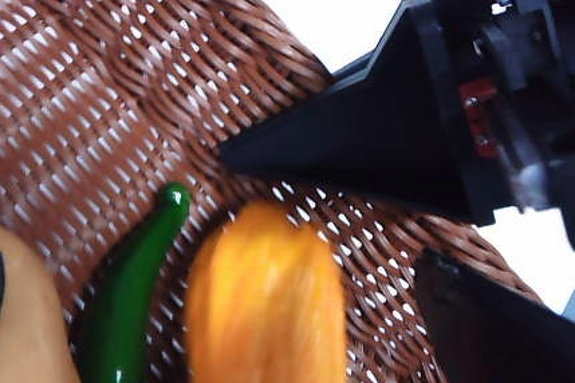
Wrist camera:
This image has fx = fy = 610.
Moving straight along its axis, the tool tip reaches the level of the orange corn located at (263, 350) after 5 centimetres.
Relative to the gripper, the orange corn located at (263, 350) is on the right.
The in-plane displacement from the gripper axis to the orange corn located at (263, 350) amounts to 2 centimetres right and 6 centimetres down.
